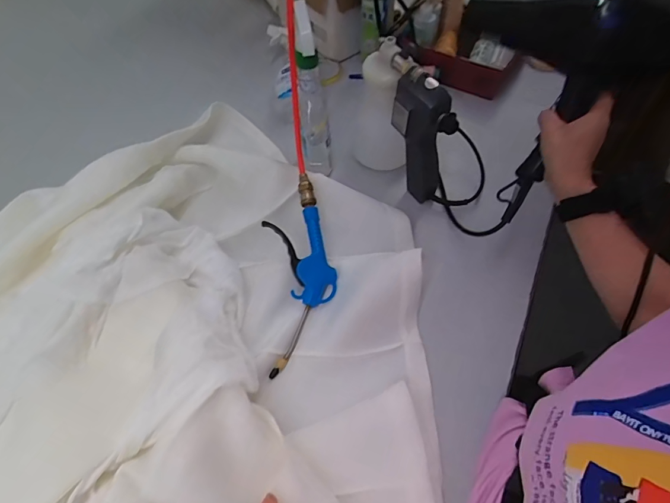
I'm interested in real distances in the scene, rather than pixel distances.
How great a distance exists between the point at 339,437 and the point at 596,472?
27.3cm

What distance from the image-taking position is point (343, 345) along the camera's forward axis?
0.504m

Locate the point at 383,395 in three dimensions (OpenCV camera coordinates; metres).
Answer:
(0.058, 0.172, 0.453)

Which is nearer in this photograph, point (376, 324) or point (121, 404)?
point (121, 404)

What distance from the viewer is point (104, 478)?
0.398 m

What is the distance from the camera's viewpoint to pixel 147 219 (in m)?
0.522

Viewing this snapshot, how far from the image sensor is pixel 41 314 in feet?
1.465

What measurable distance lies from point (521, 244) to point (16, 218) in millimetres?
791

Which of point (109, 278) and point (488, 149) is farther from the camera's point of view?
point (488, 149)

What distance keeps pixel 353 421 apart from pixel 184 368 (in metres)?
0.208

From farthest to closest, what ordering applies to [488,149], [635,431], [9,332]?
[488,149]
[9,332]
[635,431]

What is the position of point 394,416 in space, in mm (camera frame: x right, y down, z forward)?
(69, 191, 440)

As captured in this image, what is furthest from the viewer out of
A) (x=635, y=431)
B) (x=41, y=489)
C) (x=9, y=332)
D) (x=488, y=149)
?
(x=488, y=149)

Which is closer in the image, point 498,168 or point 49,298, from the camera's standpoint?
point 49,298

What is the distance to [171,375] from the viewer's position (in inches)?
17.25

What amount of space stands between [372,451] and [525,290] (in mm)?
356

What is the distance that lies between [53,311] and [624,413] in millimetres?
554

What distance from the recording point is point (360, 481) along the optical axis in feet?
1.336

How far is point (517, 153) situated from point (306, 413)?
2.147 ft

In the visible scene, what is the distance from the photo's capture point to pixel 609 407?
0.828ft

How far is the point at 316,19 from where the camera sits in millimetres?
771

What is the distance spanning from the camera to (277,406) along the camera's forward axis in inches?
17.84

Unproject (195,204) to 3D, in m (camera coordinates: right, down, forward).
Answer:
(-0.229, -0.077, 0.620)
